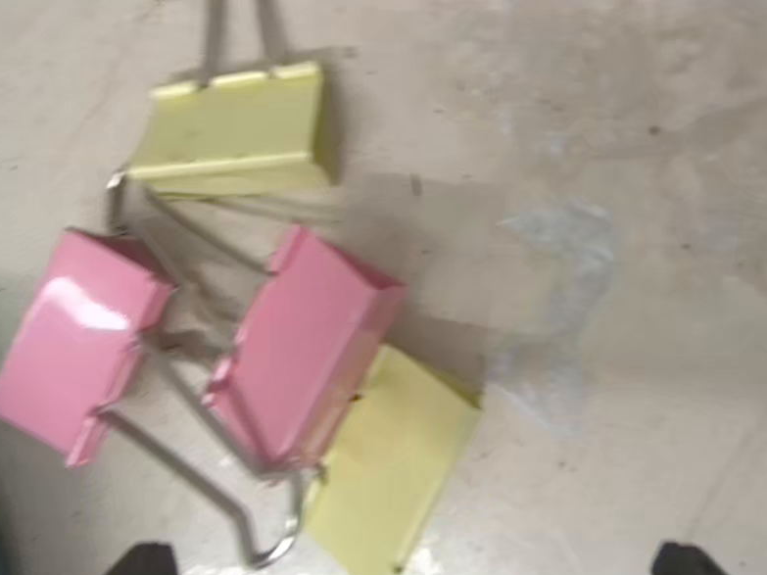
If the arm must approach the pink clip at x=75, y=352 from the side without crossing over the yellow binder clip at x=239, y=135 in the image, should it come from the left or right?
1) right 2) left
2) left
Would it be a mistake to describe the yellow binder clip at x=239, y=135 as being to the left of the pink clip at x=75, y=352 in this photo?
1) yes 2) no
1) yes
